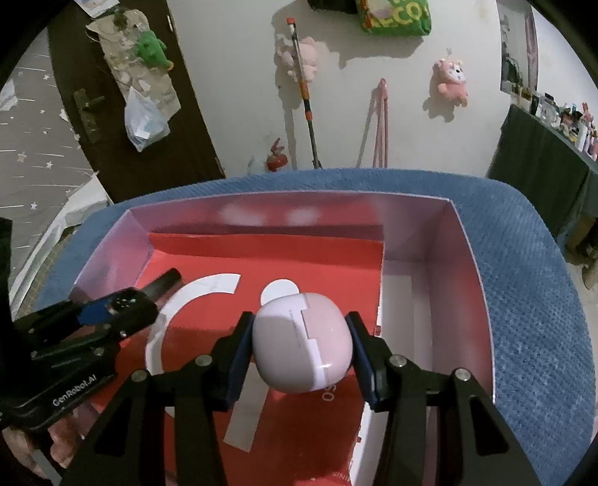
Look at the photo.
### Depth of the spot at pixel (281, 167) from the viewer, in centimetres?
132.0 cm

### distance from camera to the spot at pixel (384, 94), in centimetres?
85.2 cm

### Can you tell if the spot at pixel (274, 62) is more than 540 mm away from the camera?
yes

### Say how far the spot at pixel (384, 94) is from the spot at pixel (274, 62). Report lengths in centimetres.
58.5 cm

